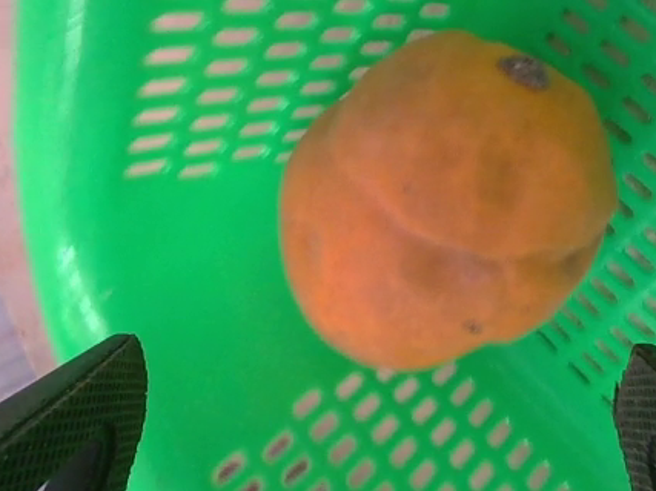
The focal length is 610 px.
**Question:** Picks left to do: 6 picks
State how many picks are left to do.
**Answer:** There are 6 picks left to do.

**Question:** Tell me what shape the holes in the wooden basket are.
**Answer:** Slots, but the basket is plastic.

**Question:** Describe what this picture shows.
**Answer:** A lumpy orange fruit-like object sits in a green plastic basket with slotted holes, with dark textured gripper fingers at the lower left and right edges.

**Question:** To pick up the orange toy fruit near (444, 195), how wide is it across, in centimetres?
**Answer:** around 7.2 centimeters

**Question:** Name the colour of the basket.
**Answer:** The basket is green.

